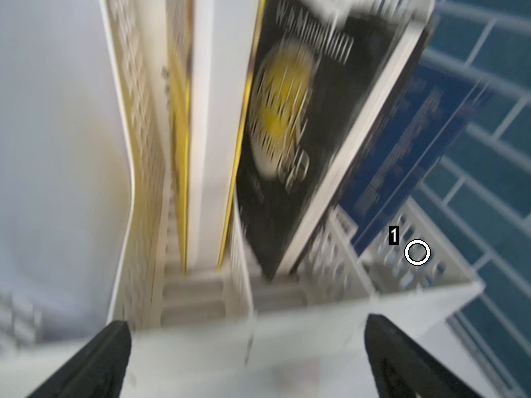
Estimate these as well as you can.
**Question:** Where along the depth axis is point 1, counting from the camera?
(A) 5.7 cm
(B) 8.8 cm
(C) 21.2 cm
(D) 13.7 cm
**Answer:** C

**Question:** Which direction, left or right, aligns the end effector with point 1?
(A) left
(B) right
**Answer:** B

